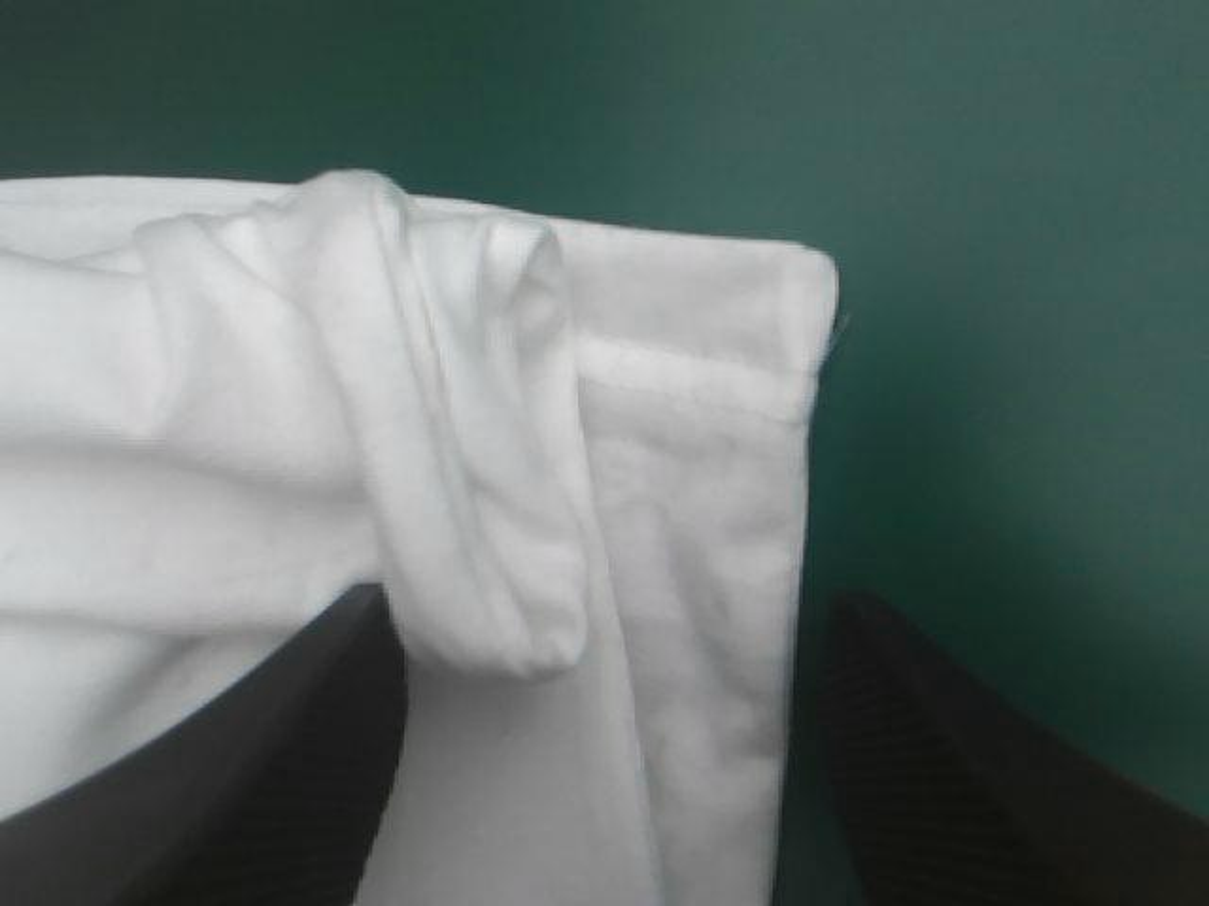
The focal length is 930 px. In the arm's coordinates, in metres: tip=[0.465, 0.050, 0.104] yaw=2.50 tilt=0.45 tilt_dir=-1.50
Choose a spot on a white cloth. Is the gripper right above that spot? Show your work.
White cloth: at (278, 395)
Going straight down, the gripper lands at: (644, 624)
Error right in the picture ≈ -0.042 m
Error up in the picture ≈ 0.032 m
Picture right, in the arm's axes = (cos(yaw), sin(yaw)) = (cos(2.50), sin(2.50)) = (-0.801, 0.598)
Picture up, in the arm's axes = (-sin(yaw), cos(yaw)) = (-0.598, -0.801)
Move = error right * picture right + error up * picture up = -0.042 * (-0.801, 0.598) + 0.032 * (-0.598, -0.801) = (0.015, -0.051) m
Goal = tip + move = (0.465, 0.050) + (0.015, -0.051) = (0.480, -0.001) m
Distance to move = sqrt(0.015^2 + (-0.051)^2) = 0.053 m
Lined up (within 0.02 m)? 0.053 >= 0.02, so no
